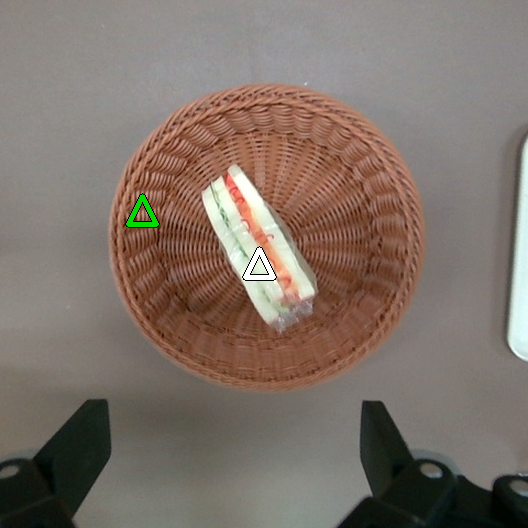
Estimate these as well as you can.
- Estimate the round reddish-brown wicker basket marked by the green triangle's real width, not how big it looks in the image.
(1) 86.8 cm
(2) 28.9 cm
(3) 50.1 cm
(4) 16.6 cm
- 2
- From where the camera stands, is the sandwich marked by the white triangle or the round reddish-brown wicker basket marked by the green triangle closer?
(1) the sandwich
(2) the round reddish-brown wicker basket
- 1
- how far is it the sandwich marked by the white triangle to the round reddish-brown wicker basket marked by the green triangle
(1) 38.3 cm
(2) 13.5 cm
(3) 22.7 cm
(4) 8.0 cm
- 2
